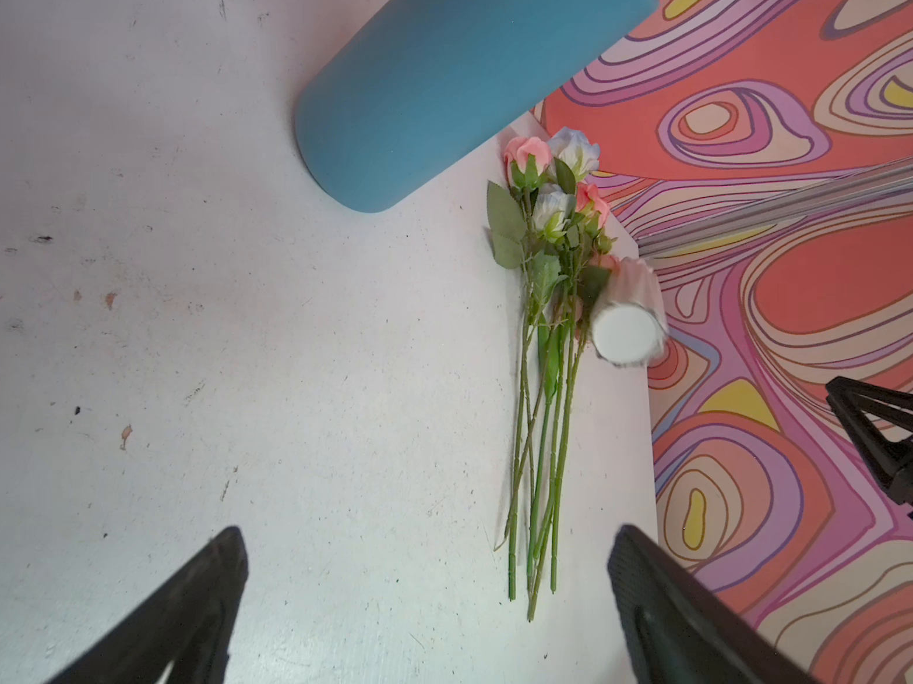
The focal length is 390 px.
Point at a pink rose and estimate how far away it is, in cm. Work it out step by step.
Location: (524, 149)
Edges: (505, 166), (548, 145)
Size in pixels = √((548 - 505)² + (166 - 145)²) = 48 px
True size ≈ 5.5 cm
Distance = focal length · true size / size in pixels = 390 · 5.5 / 48 = 44.7 cm
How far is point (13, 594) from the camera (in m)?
0.159
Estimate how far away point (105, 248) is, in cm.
19.6
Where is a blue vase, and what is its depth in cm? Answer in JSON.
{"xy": [458, 56], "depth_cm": 19.6}
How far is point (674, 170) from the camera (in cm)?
68.5
